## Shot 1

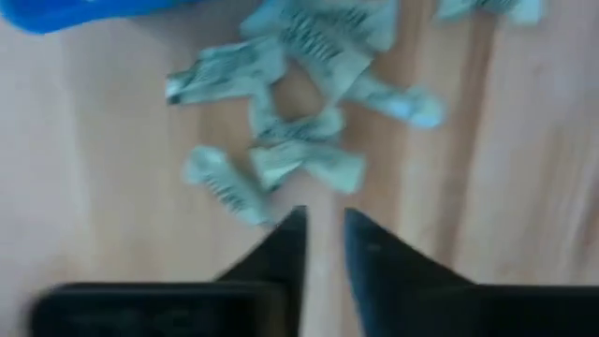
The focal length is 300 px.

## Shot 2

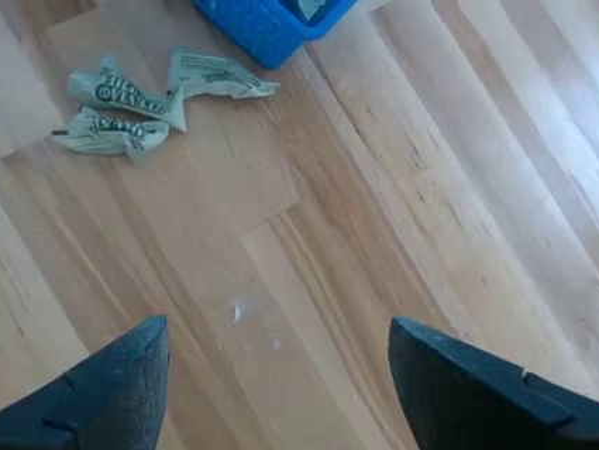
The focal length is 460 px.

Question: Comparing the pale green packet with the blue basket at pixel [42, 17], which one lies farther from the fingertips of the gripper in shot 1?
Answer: the blue basket

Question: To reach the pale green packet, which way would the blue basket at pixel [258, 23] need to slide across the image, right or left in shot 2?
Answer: left

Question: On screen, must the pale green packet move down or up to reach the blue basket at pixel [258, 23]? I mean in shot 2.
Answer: up

